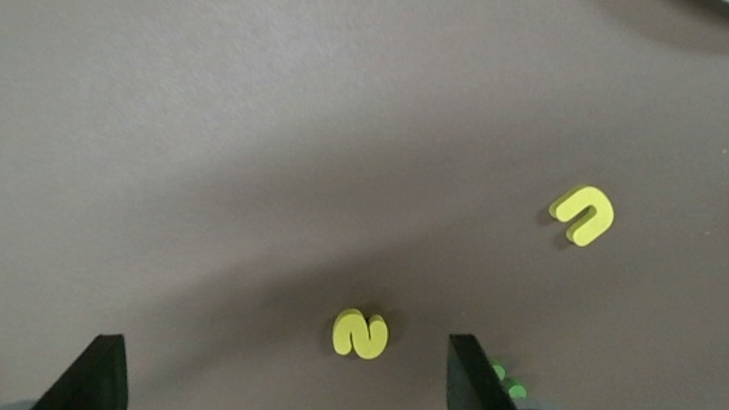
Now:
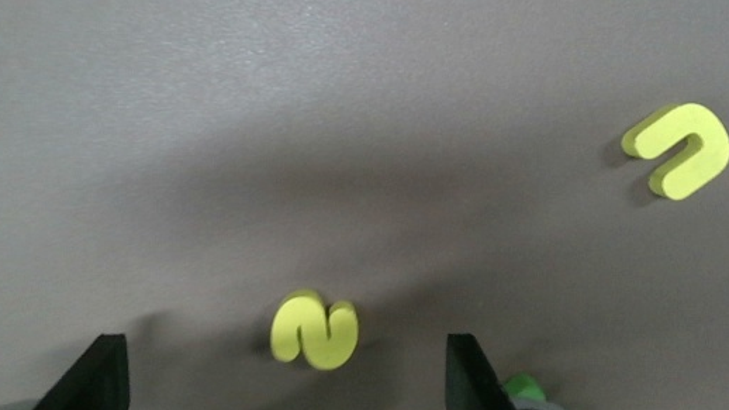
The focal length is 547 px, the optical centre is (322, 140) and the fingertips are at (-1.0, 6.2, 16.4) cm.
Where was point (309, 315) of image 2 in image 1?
[356, 325]
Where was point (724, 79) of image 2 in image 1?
[610, 173]
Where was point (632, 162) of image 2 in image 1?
[555, 222]
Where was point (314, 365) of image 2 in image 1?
[361, 356]
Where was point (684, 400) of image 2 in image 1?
[593, 374]
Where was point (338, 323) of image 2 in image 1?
[375, 329]
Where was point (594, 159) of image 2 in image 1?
[531, 220]
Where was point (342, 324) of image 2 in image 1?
[378, 330]
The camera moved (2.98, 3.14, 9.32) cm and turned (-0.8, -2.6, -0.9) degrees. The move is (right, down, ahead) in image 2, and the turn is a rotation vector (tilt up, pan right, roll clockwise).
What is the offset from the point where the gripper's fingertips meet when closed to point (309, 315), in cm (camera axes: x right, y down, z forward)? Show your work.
In image 1: (356, 325)
Lens distortion: small
With the camera's turn undone = (356, 325) rotated by (0.8, 2.6, 0.9) degrees = (378, 318)
Disparity in x = 378 - 309 = 69 px
Pixels from centre = 378 - 322 = 56 px
Depth = (focal length × move right - pixels from centre × move ahead) / disparity = (547 × 2.98 - 56 × 9.32) / 69 = (1630.06 - 521.92) / 69 = 1108.14 / 69 = 16.1 cm
Right of the camera = (x - centre x) × depth / focal length = (309 - 322) × 16.1 / 547 = -0.4 cm
Down from the camera = (y - centre y) × depth / focal length = (315 - 140) × 16.1 / 547 = 5.2 cm
Offset = (right, down, depth) - fingertips = (-0.4, 5.2, 16.1) - (-1.0, 6.2, 16.4) = (0.6, -1.0, -0.3) cm
Between the fingers? maybe
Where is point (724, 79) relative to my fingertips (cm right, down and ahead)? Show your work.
In image 1: (610, 173)
Lens distortion: small
With the camera's turn undone = (610, 173) rotated by (0.8, 2.6, 0.9) degrees = (642, 171)
Disparity in y = 171 - 79 = 92 px
Pixels from centre = 171 - 140 = 31 px
Depth = (focal length × move down - pixels from centre × move ahead) / disparity = (547 × 3.14 - 31 × 9.32) / 92 = (1717.58 - 288.92) / 92 = 1428.66 / 92 = 15.5 cm
Right of the camera = (x - centre x) × depth / focal length = (724 - 322) × 15.5 / 547 = 11.4 cm
Down from the camera = (y - centre y) × depth / focal length = (79 - 140) × 15.5 / 547 = -1.7 cm
Offset = (right, down, depth) - fingertips = (11.4, -1.7, 15.5) - (-1.0, 6.2, 16.4) = (12.4, -7.9, -0.9) cm
Between the fingers? no
